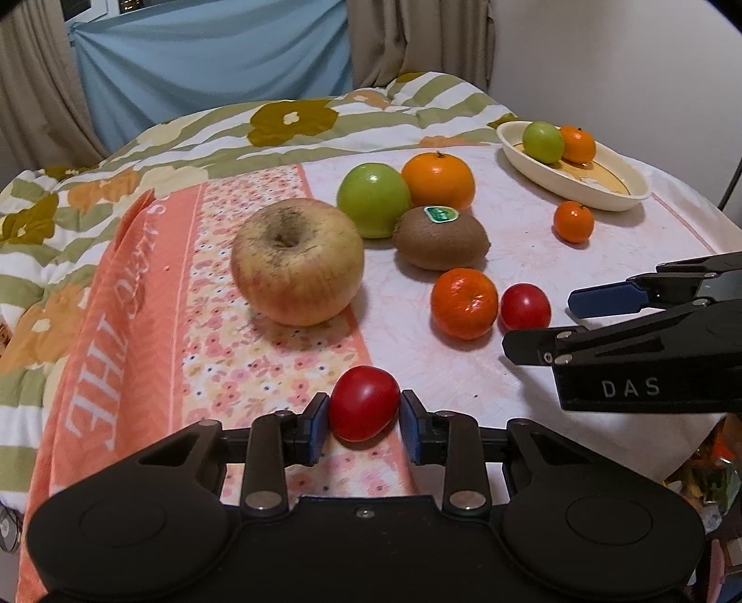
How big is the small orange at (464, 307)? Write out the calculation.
Actual size: about 3.9 cm
Edges: (464, 268), (464, 339)
Apparent size = 339 - 268 = 71 px
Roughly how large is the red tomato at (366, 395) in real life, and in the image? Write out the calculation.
Actual size: about 3.3 cm
Edges: (351, 441), (375, 368)
Apparent size = sqrt((375 - 351)^2 + (441 - 368)^2) = 77 px
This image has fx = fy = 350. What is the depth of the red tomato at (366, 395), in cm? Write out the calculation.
Distance from the camera = focal length * actual size / apparent size = 350 * 3.3 / 77 = 15.0 cm
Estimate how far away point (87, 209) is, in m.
0.645
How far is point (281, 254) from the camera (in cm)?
15.9
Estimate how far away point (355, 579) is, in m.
0.042
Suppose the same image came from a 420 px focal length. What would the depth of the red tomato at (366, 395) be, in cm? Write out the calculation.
Distance from the camera = focal length * actual size / apparent size = 420 * 3.3 / 77 = 18.0 cm
